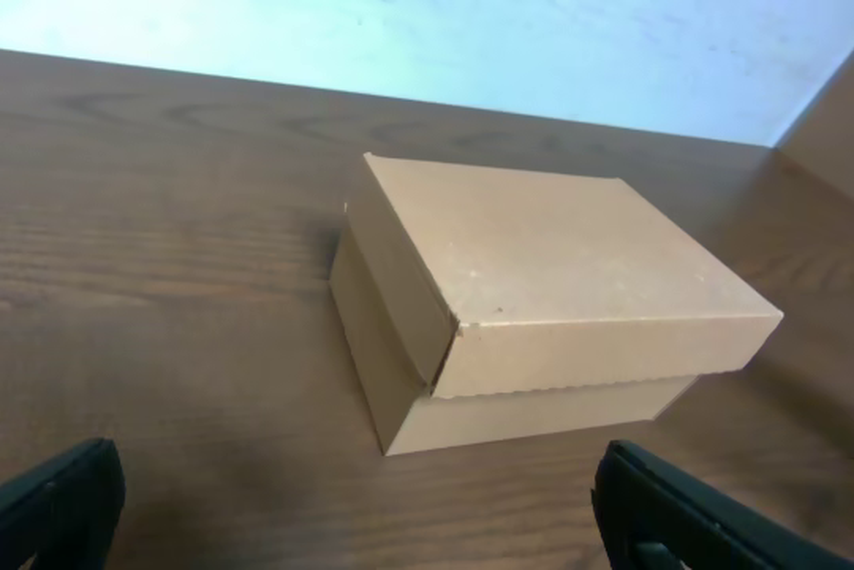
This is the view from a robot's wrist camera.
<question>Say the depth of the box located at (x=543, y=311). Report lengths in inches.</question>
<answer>8.5 in</answer>
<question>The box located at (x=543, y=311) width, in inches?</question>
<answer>6.1 in</answer>
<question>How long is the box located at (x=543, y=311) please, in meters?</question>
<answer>0.220 m</answer>
